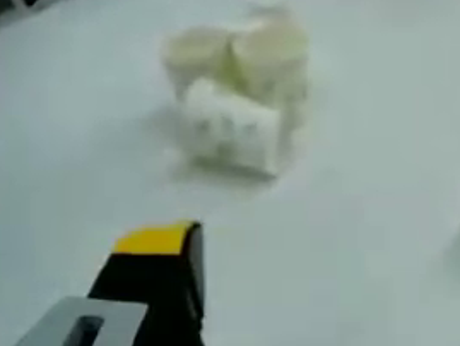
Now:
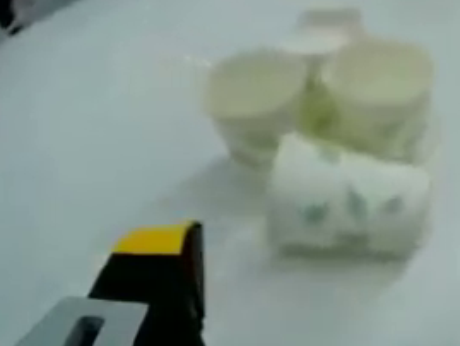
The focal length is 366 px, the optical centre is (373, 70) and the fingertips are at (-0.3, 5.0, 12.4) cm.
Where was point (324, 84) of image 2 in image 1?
[235, 54]
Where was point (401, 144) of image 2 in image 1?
[280, 100]
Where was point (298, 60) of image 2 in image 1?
[223, 36]
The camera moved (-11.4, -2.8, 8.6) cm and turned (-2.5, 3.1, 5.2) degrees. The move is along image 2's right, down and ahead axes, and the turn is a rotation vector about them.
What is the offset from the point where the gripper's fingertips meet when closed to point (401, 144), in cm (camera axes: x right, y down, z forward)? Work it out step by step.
In image 1: (280, 100)
Lens distortion: small
Without the rotation = (280, 100) rotated by (2.5, -3.1, -5.2) degrees = (261, 94)
Parallax in x = 261 − 401 = -140 px
Pixels from centre = 261 − 373 = -112 px
Depth = (focal length × move right − pixels from centre × move ahead) ÷ parallax = (366 × (-11.4) − (-112) × 8.6) ÷ (-140) = (-4172.4 − (-963.2)) ÷ (-140) = -3209.2 ÷ (-140) = 22.9 cm
Right of the camera = (x − centre x) × depth ÷ focal length = (401 − 373) × 22.9 ÷ 366 = 1.8 cm
Down from the camera = (y − centre y) × depth ÷ focal length = (144 − 70) × 22.9 ÷ 366 = 4.6 cm
From the fingertips = (right, down, depth) − fingertips = (1.8, 4.6, 22.9) − (-0.3, 5.0, 12.4) = (2.1, -0.4, 10.5) cm
Between the fingers? no
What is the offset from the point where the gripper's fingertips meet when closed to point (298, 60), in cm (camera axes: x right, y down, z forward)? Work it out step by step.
In image 1: (223, 36)
Lens distortion: too large to triangulate
Depth ≈ 24.5 cm
Right of the camera = (x − centre x) × depth ÷ focal length = (298 − 373) × 24.5 ÷ 366 = -5.0 cm
Down from the camera = (y − centre y) × depth ÷ focal length = (60 − 70) × 24.5 ÷ 366 = -0.7 cm
From the fingertips = (right, down, depth) − fingertips = (-5.0, -0.7, 24.5) − (-0.3, 5.0, 12.4) = (-4.7, -5.7, 12.1) cm
Between the fingers? no
